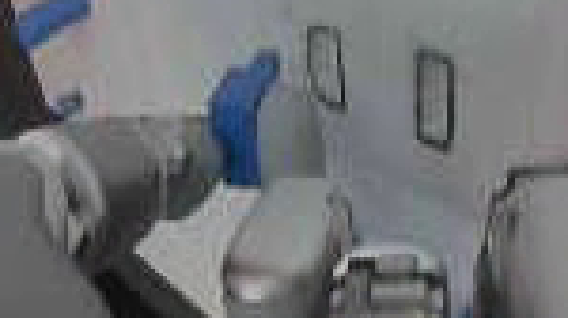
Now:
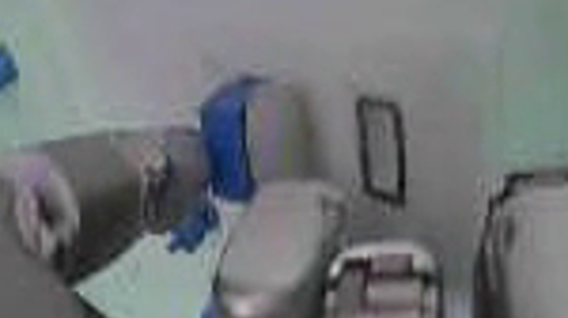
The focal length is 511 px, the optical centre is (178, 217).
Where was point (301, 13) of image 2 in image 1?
out of view
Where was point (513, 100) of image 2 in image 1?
[550, 69]
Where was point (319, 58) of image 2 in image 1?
[386, 14]
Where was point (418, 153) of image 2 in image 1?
[466, 108]
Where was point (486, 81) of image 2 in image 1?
[528, 47]
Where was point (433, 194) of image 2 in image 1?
[475, 146]
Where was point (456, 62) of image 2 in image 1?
[504, 28]
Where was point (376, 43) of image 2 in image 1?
[437, 5]
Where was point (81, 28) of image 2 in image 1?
out of view
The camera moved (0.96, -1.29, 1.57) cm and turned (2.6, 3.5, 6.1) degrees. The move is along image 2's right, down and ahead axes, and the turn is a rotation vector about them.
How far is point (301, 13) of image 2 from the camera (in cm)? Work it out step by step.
Same point in image 1: out of view, so can't triangulate
Depth by eye ≈ 11.6 cm
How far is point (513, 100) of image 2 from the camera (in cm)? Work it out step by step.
Same point in image 1: (550, 69)
Lens distortion: too large to triangulate
Depth by eye ≈ 8.9 cm
